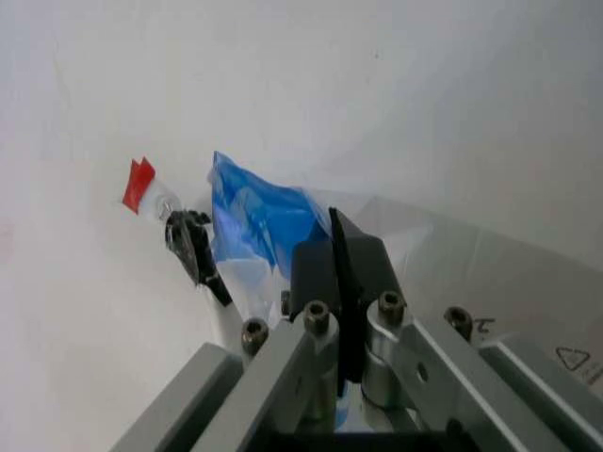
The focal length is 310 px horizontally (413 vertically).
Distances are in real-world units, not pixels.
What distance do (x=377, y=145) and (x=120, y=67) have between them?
0.314 metres

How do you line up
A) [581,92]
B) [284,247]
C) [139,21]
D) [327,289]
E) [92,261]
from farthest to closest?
[92,261] → [139,21] → [581,92] → [284,247] → [327,289]

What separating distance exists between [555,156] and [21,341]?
760mm

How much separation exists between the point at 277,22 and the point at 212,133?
0.118 metres

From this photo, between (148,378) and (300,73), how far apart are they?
15.47 inches

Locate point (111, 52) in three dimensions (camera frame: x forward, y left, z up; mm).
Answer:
(367, 226, 161)

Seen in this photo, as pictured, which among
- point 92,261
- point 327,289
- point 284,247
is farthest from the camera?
point 92,261

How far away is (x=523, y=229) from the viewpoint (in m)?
0.305

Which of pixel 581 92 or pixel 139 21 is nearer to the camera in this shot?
pixel 581 92

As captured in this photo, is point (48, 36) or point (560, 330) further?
point (48, 36)

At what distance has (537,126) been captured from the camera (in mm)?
285

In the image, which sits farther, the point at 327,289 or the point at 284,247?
the point at 284,247

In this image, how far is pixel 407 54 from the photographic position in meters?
0.298

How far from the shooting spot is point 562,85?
275 millimetres

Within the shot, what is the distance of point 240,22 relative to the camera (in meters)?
0.327

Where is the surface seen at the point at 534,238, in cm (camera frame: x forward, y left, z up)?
(30.4, -23.8, -0.7)

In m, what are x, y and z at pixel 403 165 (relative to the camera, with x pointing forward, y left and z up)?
(0.319, -0.110, 0.050)

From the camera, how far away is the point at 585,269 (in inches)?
11.78

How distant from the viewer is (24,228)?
17.84 inches

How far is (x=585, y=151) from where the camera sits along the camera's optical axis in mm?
281

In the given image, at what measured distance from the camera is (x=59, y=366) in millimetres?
494

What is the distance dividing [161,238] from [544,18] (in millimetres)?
448

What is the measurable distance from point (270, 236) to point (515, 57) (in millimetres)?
282
